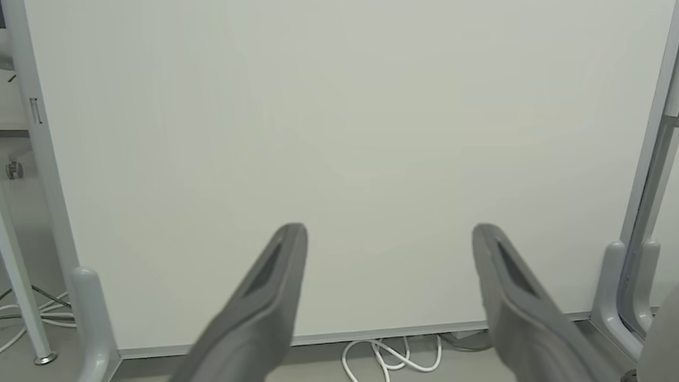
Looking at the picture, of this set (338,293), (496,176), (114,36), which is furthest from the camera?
(338,293)

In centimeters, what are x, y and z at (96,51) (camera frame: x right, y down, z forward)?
(-32.8, -19.1, 64.5)

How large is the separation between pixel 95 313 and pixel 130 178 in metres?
0.249

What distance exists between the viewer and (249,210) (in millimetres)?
730

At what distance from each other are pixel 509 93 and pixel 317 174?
0.336 meters

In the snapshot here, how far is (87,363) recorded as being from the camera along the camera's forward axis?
2.504 ft

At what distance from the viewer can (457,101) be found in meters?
0.680

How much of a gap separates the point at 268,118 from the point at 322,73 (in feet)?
0.347

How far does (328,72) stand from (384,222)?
0.262m

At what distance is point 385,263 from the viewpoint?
2.530 feet

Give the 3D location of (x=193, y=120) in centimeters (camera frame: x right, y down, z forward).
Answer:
(-21.0, -10.3, 67.9)

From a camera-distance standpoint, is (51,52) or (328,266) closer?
(51,52)

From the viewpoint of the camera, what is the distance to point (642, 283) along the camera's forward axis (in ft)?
2.642

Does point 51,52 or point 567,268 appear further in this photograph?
point 567,268

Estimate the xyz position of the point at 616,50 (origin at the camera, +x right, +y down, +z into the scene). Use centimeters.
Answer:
(45.1, -23.2, 65.6)

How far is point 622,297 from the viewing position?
0.835 meters

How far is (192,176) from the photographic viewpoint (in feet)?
2.322

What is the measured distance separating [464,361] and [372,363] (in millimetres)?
183

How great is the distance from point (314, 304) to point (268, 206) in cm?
20.2

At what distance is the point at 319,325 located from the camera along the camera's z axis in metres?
0.809

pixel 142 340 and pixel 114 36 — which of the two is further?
pixel 142 340

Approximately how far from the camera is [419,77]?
665 millimetres

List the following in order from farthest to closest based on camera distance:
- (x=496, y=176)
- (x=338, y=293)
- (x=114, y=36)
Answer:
1. (x=338, y=293)
2. (x=496, y=176)
3. (x=114, y=36)
